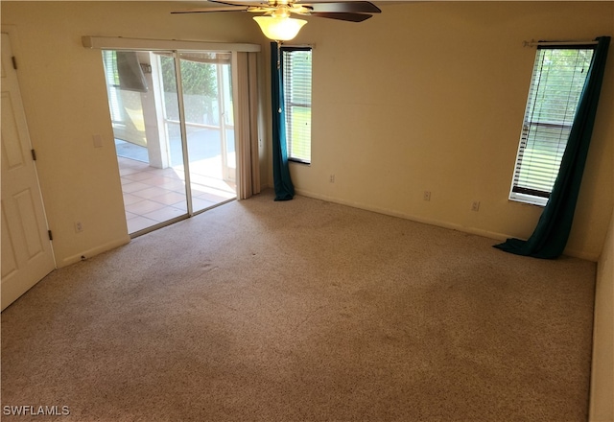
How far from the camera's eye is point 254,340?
2.79m

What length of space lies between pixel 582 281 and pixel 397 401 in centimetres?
237

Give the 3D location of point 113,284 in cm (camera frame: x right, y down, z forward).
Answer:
(-166, 63, 347)

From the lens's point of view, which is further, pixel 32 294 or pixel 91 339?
pixel 32 294

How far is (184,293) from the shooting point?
334 centimetres

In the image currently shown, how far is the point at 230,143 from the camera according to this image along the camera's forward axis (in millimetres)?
5855

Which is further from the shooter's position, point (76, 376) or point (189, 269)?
point (189, 269)

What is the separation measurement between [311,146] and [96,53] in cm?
275

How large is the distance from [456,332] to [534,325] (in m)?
0.63

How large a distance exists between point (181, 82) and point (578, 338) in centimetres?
441

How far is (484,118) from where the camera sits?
416cm

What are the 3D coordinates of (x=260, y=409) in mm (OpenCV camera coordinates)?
(-261, 1112, 2266)

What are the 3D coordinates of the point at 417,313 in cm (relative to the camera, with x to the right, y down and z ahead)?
(86, 79, 313)

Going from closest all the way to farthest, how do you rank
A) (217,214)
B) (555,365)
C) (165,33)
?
1. (555,365)
2. (165,33)
3. (217,214)

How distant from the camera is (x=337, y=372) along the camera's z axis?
8.30ft

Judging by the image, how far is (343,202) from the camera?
545 centimetres

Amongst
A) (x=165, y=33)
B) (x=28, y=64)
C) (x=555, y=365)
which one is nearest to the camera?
(x=555, y=365)

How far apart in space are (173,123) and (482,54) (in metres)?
4.14

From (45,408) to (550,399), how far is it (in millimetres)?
2871

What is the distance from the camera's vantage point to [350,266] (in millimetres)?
3842

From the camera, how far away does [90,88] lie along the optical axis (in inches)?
141

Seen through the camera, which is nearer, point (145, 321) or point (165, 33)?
point (145, 321)

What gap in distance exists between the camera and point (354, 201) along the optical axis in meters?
5.36
